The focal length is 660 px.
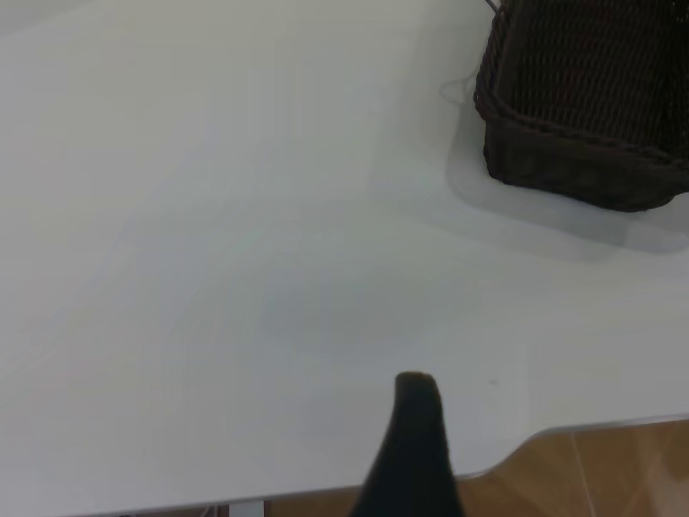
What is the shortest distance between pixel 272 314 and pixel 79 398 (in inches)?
5.61

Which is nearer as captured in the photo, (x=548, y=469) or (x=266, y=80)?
(x=266, y=80)

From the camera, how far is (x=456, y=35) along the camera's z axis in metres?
0.67

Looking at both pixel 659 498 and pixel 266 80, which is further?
pixel 659 498

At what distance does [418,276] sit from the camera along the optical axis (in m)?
0.51

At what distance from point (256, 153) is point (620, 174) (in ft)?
0.97

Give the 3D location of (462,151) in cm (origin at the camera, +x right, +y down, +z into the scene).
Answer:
(10.3, -9.3, 57.9)

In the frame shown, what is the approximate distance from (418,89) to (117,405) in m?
0.38

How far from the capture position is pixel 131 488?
0.42m

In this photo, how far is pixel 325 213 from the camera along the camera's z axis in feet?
1.78

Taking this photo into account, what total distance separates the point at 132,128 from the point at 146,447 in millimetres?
296

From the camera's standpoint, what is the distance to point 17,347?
1.575 ft

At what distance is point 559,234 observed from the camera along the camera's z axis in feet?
1.73

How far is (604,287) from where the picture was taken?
502mm

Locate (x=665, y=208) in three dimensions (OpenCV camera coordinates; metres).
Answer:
(0.261, -0.041, 0.541)

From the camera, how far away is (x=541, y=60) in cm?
60.9

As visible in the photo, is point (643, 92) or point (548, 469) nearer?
point (643, 92)

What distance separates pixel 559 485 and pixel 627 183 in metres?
0.91

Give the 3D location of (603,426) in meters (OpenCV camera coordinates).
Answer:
(0.174, 0.114, 0.447)

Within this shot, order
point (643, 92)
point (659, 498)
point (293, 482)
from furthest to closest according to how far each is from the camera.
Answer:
point (659, 498), point (643, 92), point (293, 482)

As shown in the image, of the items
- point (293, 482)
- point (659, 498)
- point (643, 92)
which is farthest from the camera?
point (659, 498)

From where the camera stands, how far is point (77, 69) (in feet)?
2.11

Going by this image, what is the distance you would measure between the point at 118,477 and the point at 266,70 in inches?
15.37
